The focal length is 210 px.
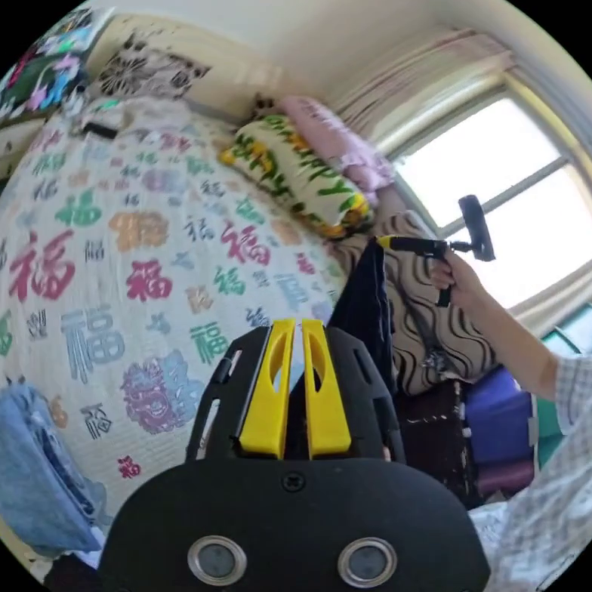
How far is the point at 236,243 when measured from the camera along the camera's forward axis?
0.786 meters

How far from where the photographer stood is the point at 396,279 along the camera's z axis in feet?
3.947

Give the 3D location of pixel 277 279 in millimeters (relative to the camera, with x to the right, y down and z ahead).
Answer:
(-73, -65, 840)

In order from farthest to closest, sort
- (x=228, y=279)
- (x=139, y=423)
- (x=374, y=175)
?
(x=374, y=175) → (x=228, y=279) → (x=139, y=423)

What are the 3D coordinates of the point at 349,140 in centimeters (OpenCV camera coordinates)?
(31.1, -92.2, 104.7)

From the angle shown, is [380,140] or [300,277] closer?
[300,277]

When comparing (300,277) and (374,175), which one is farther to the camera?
(374,175)

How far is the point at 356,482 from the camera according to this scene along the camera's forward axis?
41 mm

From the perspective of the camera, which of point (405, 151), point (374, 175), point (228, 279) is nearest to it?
point (228, 279)

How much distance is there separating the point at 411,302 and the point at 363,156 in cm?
91.5

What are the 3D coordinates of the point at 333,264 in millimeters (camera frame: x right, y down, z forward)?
(227, -193, 1279)

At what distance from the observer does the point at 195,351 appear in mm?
495

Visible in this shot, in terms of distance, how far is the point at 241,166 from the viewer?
3.461 feet

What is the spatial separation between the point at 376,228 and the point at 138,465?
1548 mm

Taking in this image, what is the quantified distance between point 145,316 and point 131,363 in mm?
123

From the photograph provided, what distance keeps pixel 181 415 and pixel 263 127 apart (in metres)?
1.513

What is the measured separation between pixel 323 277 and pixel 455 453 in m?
1.101

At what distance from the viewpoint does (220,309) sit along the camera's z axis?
60.5cm

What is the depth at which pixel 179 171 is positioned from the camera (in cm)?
76.9

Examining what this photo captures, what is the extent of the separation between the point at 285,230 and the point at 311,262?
0.214m

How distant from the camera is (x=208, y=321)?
1.845 feet

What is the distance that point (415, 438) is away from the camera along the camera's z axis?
2.523 feet

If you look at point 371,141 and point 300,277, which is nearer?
point 300,277
